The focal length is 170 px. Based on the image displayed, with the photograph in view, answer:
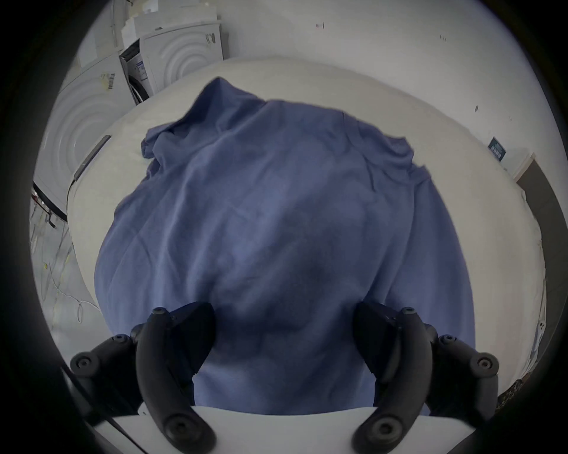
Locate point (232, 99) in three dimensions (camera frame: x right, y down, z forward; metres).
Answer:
(-0.084, -0.207, 0.210)

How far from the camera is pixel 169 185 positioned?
18.2cm

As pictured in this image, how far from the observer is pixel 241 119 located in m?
0.217

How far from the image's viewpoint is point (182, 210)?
0.526 ft

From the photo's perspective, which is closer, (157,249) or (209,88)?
(157,249)

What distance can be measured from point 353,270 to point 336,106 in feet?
0.870

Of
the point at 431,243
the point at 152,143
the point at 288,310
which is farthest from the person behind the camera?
the point at 152,143

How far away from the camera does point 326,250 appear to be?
0.488 feet

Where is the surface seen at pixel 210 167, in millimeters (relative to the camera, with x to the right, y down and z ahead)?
(-88, -71, 177)

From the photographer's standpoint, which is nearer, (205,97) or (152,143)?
(152,143)

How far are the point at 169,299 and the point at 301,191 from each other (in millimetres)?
173

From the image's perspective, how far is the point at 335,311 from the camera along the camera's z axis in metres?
0.127

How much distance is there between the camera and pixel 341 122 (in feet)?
0.692

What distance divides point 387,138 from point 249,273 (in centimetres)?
26.5

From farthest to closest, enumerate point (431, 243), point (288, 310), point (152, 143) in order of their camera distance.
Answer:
point (152, 143), point (431, 243), point (288, 310)

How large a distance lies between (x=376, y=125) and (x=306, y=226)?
212 mm

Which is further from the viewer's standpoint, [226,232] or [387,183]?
[387,183]

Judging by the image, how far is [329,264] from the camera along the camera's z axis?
14.5cm

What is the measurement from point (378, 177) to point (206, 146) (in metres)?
0.231

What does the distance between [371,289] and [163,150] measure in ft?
1.041

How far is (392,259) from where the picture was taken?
146mm

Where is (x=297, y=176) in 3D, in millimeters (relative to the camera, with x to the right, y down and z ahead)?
(15, -57, 178)

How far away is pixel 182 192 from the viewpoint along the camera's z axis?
0.556 ft
